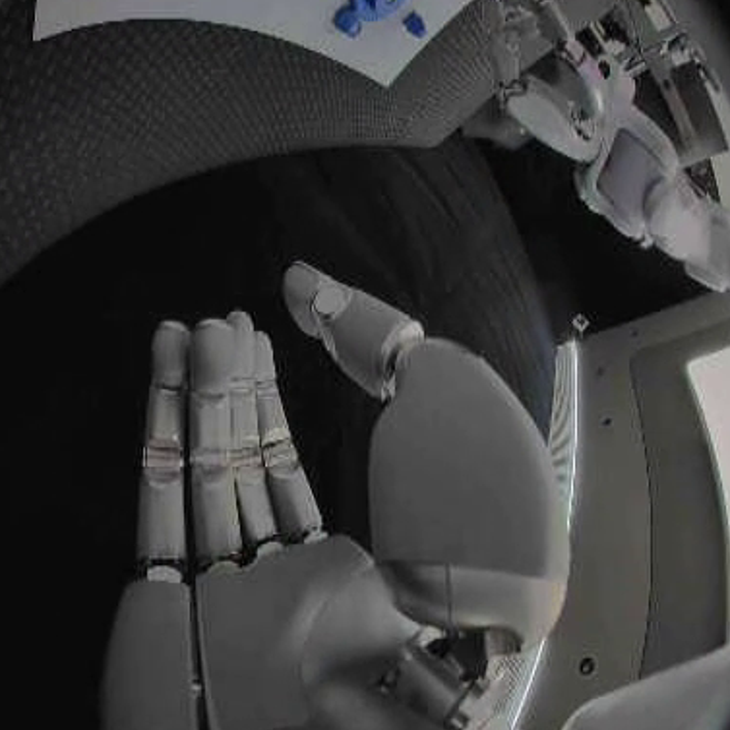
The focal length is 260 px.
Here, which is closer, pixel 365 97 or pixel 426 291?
pixel 365 97

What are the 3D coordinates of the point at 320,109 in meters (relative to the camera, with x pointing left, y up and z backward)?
(0.047, 0.260, -0.271)

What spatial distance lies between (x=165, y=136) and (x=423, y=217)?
4.129 ft

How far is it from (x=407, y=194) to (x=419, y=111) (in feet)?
2.701

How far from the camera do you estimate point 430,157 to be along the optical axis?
142.1 centimetres

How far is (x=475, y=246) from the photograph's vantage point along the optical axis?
5.117 feet

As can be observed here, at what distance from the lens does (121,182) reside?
14.1 centimetres

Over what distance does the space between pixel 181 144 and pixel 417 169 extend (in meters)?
1.414

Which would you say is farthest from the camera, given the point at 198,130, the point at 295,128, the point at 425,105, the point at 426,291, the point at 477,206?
the point at 477,206

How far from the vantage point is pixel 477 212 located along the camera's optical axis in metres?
1.674

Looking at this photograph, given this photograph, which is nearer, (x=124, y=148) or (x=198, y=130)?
(x=124, y=148)

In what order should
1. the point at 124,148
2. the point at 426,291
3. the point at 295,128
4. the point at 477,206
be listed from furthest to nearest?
the point at 477,206
the point at 426,291
the point at 295,128
the point at 124,148

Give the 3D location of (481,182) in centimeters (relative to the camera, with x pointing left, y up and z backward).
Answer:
(-95.2, 116.1, -183.4)

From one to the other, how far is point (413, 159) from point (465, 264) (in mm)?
552

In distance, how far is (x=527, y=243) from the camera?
7.687ft

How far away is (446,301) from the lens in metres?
1.243

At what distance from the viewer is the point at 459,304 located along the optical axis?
132.5 cm

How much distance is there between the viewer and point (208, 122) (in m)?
0.174

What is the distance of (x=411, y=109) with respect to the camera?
0.403 metres

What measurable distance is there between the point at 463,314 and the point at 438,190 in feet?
1.987

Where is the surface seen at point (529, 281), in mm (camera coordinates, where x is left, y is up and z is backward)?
(-1587, 648, -2236)

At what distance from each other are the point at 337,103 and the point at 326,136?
0.191 ft

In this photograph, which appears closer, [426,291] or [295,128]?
[295,128]
